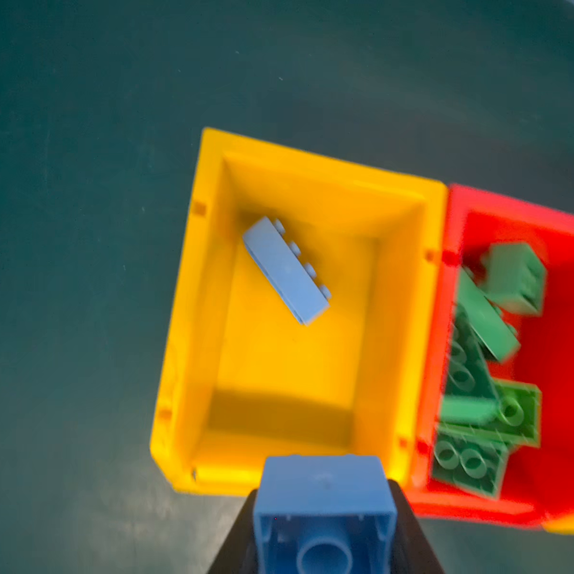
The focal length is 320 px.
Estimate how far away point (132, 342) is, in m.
0.221
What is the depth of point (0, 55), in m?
0.213
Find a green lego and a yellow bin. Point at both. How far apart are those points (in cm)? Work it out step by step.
Green lego: pixel (515, 271), depth ≈ 19.3 cm
Yellow bin: pixel (270, 387), depth ≈ 22.8 cm
Difference across the image ≈ 16.9 cm
Depth difference = 22.8 − 19.3 = 3.5 cm
Total distance = √(difference across the image² + depth difference²) = √(16.9² + 3.5²) = 17.3 cm
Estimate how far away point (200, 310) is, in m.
0.155
